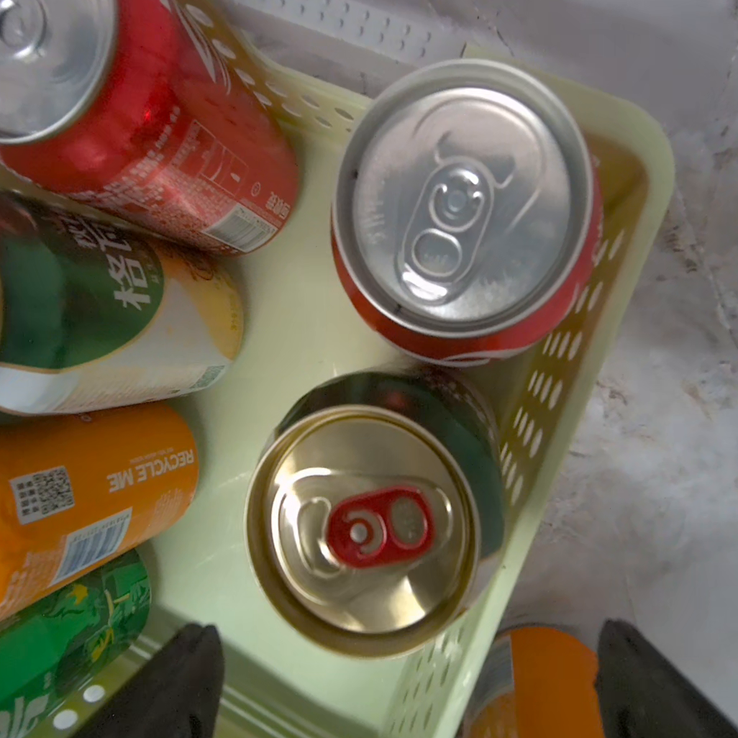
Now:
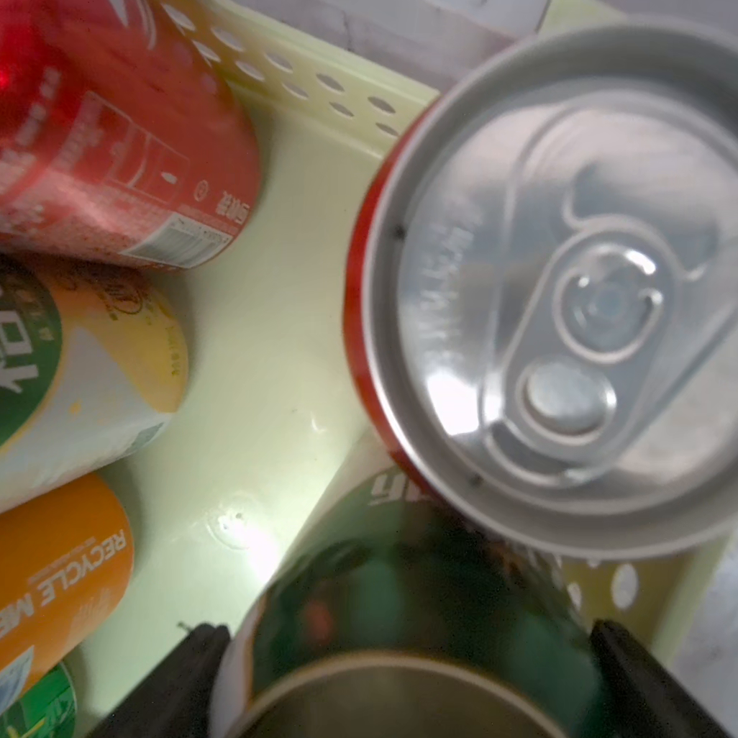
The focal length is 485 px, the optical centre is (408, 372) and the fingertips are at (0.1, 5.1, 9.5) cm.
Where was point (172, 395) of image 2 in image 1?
[232, 346]
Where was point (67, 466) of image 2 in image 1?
[161, 379]
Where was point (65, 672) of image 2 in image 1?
[144, 565]
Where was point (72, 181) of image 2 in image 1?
[180, 173]
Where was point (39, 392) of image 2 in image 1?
[150, 313]
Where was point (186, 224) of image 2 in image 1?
[245, 212]
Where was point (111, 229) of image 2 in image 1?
[198, 210]
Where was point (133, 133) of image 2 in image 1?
[215, 146]
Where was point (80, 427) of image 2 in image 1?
[172, 349]
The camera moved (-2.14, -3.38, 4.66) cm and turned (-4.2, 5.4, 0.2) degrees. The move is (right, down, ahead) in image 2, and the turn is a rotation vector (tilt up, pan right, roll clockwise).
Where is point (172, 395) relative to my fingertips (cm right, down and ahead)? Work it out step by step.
Same point in image 1: (232, 346)
Lens distortion: small
With the camera's turn undone = (232, 346) rotated by (4.2, -5.4, -0.2) degrees = (177, 309)
Parallax in y = 309 - 395 = -86 px
Pixels from centre = 309 - 372 = -63 px
Depth = (focal length * move down - pixels from centre * move ahead) / parallax = (485 * (-3.38) - (-63) * 4.66) / (-86) = (-1639.3 - (-293.58)) / (-86) = -1345.72 / (-86) = 15.6 cm
Right of the camera = (x - centre x) * depth / focal length = (172 - 408) * 15.6 / 485 = -7.6 cm
Down from the camera = (y - centre y) * depth / focal length = (395 - 372) * 15.6 / 485 = 0.7 cm
Offset = (right, down, depth) - fingertips = (-7.6, 0.7, 15.6) - (0.1, 5.1, 9.5) = (-7.7, -4.4, 6.1) cm
Would the fingertips close on that exact spot? no
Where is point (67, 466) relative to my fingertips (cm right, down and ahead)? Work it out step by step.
Same point in image 1: (161, 379)
Lens distortion: small
With the camera's turn undone = (161, 379) rotated by (4.2, -5.4, -0.2) degrees = (100, 344)
Parallax in y = 344 - 466 = -122 px
Pixels from centre = 344 - 372 = -28 px
Depth = (focal length * move down - pixels from centre * move ahead) / parallax = (485 * (-3.38) - (-28) * 4.66) / (-122) = (-1639.3 - (-130.48)) / (-122) = -1508.82 / (-122) = 12.4 cm
Right of the camera = (x - centre x) * depth / focal length = (67 - 408) * 12.4 / 485 = -8.7 cm
Down from the camera = (y - centre y) * depth / focal length = (466 - 372) * 12.4 / 485 = 2.4 cm
Offset = (right, down, depth) - fingertips = (-8.7, 2.4, 12.4) - (0.1, 5.1, 9.5) = (-8.8, -2.7, 2.9) cm
Would the fingertips close on that exact spot? no
